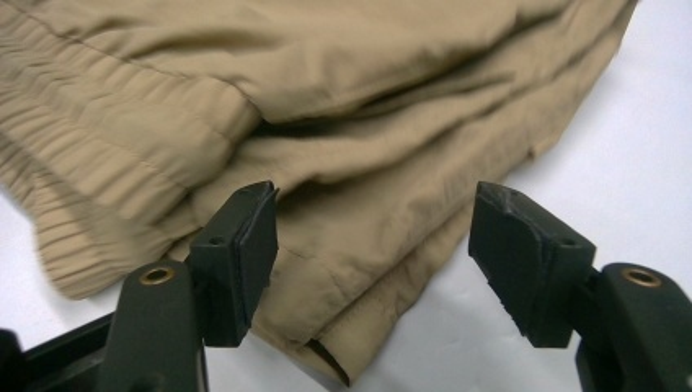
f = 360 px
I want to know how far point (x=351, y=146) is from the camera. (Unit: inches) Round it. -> 4 inches.
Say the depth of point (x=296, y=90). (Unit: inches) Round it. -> 4 inches.
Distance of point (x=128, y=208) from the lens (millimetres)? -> 89 millimetres.
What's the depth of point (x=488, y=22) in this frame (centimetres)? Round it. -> 13 centimetres.
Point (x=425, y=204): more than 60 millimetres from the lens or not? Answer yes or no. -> Yes.
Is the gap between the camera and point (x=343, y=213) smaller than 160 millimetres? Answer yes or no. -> Yes.
